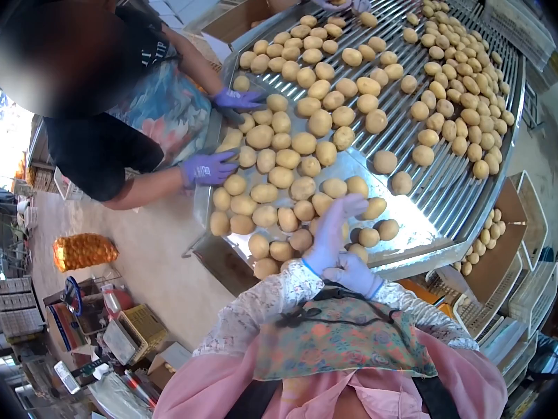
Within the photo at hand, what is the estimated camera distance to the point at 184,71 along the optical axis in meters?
0.472

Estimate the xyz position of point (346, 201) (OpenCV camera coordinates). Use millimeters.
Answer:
(122, -14, 378)

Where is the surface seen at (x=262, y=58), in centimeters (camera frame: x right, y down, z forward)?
(-5.3, -49.4, 57.9)

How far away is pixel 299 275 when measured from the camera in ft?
1.220

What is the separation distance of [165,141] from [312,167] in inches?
14.17

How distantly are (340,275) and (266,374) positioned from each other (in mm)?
253

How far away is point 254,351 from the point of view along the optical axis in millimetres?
242

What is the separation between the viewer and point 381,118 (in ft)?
1.655

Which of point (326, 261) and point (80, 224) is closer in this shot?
point (326, 261)

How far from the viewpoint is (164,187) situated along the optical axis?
0.493 m

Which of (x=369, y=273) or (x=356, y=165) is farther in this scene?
(x=356, y=165)

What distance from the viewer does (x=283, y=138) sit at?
1.791 feet

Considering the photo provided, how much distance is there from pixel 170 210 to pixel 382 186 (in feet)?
4.722

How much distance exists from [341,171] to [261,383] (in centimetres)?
53.2

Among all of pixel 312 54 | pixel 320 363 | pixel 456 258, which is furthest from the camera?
pixel 312 54

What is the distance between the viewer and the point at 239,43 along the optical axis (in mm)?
596

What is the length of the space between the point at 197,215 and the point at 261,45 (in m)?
0.613

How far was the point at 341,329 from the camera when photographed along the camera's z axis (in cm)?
25.6

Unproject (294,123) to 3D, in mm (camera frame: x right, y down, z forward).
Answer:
(47, -258, 607)

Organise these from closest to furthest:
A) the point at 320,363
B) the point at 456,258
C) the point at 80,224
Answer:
the point at 320,363 → the point at 456,258 → the point at 80,224

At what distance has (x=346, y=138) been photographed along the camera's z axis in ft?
1.722

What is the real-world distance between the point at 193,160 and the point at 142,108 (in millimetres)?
201

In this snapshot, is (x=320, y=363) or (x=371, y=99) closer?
(x=320, y=363)
